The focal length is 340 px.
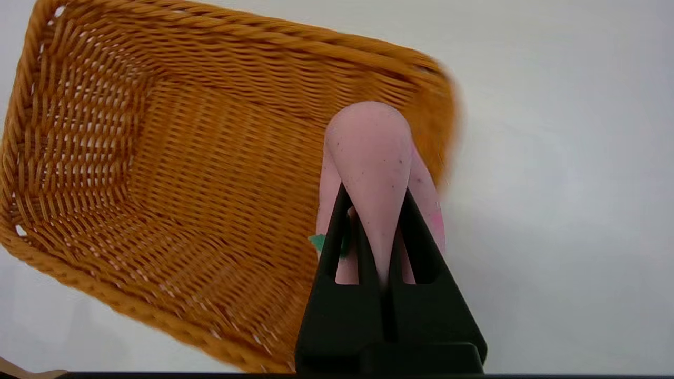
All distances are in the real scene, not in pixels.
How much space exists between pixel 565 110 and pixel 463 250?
0.120 meters

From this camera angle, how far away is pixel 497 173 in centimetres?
24.3

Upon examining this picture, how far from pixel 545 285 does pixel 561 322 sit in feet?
0.086

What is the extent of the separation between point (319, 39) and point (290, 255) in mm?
160

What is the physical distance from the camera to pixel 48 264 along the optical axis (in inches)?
8.30

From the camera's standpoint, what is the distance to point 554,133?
235 millimetres

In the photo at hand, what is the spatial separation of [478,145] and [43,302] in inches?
17.29

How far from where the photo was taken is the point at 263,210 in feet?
0.906

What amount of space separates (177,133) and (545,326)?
1.056ft

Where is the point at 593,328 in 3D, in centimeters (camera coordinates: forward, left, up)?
(22.5, -17.0, -9.1)

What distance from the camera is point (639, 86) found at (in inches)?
8.81

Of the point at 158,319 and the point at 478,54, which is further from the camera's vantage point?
the point at 478,54

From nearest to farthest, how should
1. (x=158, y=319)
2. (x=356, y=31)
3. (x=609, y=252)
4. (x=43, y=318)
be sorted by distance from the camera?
(x=158, y=319)
(x=609, y=252)
(x=356, y=31)
(x=43, y=318)

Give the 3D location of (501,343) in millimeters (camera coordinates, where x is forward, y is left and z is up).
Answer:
(238, -116, -107)

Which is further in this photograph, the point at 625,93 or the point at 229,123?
the point at 229,123

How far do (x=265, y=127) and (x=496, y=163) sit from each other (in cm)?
18.0

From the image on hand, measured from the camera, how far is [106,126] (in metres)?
0.269

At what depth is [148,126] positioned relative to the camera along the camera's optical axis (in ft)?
0.976

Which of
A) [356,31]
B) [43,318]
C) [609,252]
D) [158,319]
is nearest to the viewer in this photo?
[158,319]

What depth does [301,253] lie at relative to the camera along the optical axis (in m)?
0.268

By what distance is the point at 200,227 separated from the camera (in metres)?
0.286

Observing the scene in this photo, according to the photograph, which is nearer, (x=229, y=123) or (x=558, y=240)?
(x=558, y=240)

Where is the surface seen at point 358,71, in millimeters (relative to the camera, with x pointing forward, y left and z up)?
(191, -12, 67)
